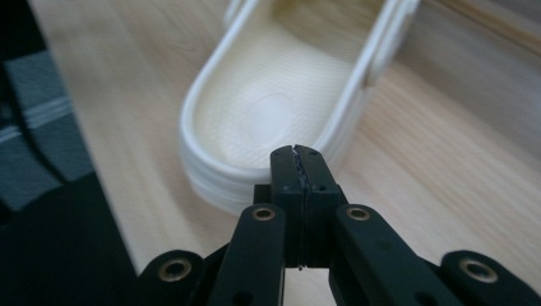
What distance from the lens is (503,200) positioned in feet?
0.522

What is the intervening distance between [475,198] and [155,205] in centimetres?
18.6

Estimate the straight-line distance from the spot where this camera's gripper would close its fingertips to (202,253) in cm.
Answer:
7.3

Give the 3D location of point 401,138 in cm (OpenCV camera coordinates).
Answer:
(8.7, -0.9, 18.3)

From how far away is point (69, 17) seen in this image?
0.847ft

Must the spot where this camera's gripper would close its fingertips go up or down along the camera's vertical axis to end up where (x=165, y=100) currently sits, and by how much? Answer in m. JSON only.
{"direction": "up", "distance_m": 0.045}

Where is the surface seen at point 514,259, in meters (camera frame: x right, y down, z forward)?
(0.127, 0.055, 0.143)

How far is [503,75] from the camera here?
0.213m

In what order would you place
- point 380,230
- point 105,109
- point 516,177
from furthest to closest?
point 105,109
point 516,177
point 380,230

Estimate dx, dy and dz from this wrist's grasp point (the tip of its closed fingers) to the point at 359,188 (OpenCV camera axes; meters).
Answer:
(0.044, 0.014, 0.052)

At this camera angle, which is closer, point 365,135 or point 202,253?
point 202,253

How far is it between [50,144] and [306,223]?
3.688ft

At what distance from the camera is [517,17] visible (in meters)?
0.237

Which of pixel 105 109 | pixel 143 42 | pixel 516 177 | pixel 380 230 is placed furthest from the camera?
pixel 143 42

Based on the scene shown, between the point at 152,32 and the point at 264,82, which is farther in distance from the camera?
the point at 152,32

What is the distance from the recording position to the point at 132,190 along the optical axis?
0.542 ft

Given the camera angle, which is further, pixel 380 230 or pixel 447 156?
pixel 447 156

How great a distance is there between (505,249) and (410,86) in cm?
12.0

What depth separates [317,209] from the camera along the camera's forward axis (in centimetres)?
7.8

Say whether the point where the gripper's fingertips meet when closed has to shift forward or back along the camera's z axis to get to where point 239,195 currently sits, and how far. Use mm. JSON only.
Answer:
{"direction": "forward", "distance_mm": 31}

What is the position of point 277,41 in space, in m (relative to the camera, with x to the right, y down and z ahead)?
(0.006, -0.090, 0.223)

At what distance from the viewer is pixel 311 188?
0.079 m

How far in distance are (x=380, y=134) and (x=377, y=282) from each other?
0.486 ft

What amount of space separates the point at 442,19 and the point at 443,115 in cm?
11.8

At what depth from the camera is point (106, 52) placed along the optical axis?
0.759ft

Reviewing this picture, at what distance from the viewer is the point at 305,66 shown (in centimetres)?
21.2

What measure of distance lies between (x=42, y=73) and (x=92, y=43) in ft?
3.754
